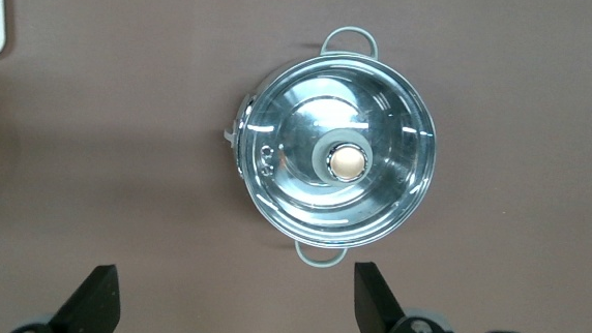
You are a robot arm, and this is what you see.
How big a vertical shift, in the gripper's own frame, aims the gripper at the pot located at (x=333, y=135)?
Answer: Up by 1.2 centimeters
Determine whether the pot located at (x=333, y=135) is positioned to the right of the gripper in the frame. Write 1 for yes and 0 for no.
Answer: 1
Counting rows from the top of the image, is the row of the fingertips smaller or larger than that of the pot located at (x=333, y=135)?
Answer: Larger
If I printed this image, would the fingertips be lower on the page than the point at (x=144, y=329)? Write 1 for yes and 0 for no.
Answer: 0
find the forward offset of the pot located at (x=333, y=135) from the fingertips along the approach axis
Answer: 30.3 centimeters
